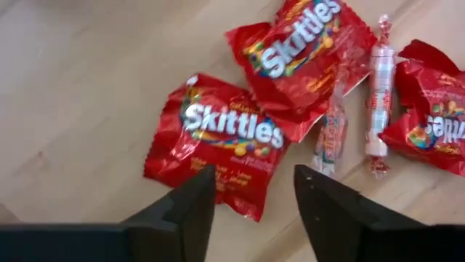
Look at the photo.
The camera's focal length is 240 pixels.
[request] Which side of the frame should the arm head for if it wants to touch the red sweet at 425,135: right or left?
[reply] right
[request] From the camera's view, which side of the red candy packet at 216,131 should you push, left or right, to slide it toward the red sweet at 425,135?
[reply] left
